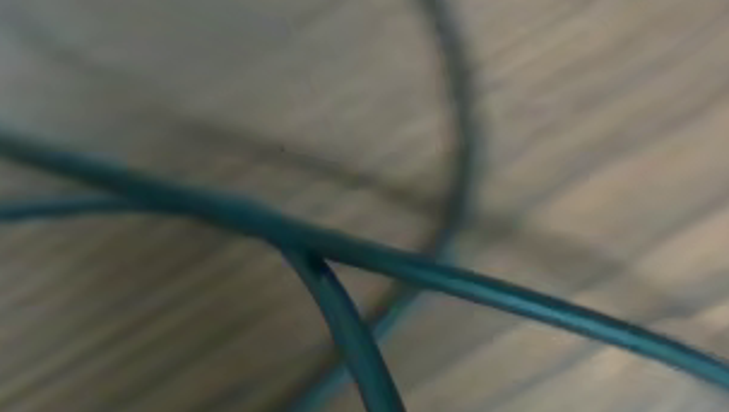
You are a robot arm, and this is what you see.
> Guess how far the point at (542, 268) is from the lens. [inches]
The camera is 7.5in from the point at (542, 268).
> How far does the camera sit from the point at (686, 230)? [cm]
It's about 19.3cm away.
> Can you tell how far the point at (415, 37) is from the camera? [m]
Estimated at 0.214m.
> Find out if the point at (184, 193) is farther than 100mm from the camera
Yes
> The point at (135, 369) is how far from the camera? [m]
Looks like 0.187m.
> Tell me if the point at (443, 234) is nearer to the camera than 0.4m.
Yes
